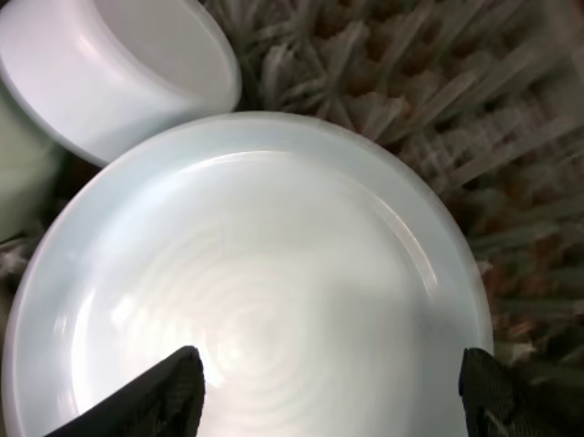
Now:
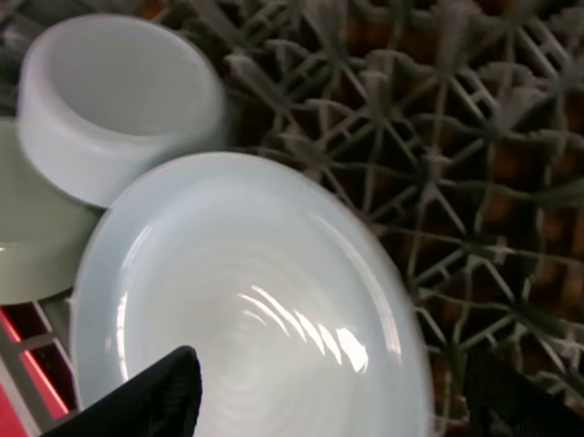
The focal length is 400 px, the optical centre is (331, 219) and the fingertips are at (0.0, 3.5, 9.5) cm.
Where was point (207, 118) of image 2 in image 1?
[228, 95]
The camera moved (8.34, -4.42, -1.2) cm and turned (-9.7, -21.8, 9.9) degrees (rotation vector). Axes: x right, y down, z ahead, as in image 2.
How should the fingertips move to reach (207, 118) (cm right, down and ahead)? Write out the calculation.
In image 1: (228, 95)
Lens distortion: small
Without the rotation = (228, 95) rotated by (9.7, 21.8, -9.9) degrees = (354, 29)
Parallax in x = 354 - 207 = 147 px
Pixels from centre = 354 - 331 = 23 px
Depth = (focal length · move right - pixels from centre · move ahead) / parallax = (400 · 8.34 - 23 · (-1.2)) / 147 = (3336 - (-27.6)) / 147 = 3363.6 / 147 = 22.9 cm
Right of the camera = (x - centre x) · depth / focal length = (207 - 331) · 22.9 / 400 = -7.1 cm
Down from the camera = (y - centre y) · depth / focal length = (118 - 219) · 22.9 / 400 = -5.8 cm
From the fingertips = (right, down, depth) - fingertips = (-7.1, -5.8, 22.9) - (0.0, 3.5, 9.5) = (-7.1, -9.3, 13.4) cm
Between the fingers? no
